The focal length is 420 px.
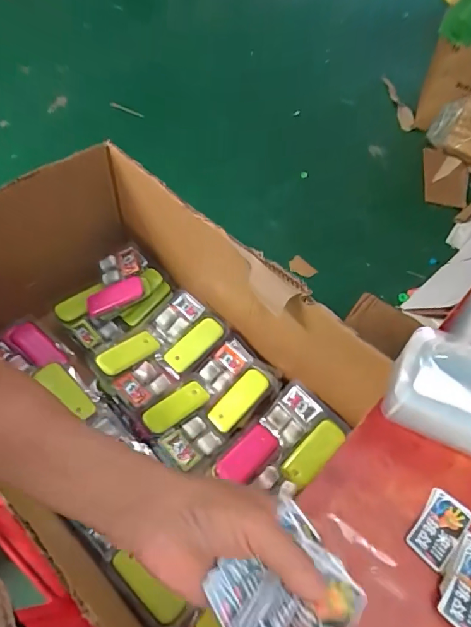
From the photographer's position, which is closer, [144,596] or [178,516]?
[178,516]

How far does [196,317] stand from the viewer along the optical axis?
0.73 metres

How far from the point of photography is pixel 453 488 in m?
0.35

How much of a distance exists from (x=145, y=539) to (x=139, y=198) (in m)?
0.55

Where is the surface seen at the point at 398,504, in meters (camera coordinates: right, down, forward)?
(0.132, 0.154, 0.342)

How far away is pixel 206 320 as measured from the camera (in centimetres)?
71.3

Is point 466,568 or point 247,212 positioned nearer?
point 466,568

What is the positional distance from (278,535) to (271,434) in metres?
0.43

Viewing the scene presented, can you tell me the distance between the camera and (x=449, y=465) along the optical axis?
0.36 m

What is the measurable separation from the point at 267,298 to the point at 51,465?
35.7 cm

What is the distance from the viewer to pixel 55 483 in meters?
0.26

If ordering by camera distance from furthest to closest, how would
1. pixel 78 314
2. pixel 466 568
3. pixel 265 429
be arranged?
pixel 78 314
pixel 265 429
pixel 466 568

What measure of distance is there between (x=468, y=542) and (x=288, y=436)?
0.33m

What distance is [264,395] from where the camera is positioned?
66.8 centimetres

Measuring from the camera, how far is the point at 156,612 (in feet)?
1.65

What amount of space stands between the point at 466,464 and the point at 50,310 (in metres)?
0.68

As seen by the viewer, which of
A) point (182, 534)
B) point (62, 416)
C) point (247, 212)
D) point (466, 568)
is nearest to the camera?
point (182, 534)

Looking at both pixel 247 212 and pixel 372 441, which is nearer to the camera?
pixel 372 441

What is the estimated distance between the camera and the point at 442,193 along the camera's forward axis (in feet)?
5.28

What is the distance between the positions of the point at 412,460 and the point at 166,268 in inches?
21.39

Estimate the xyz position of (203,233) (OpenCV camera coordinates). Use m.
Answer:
(-0.045, -0.114, 0.597)

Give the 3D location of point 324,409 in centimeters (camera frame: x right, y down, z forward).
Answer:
(13.3, 14.3, 63.4)

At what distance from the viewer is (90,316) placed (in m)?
0.77
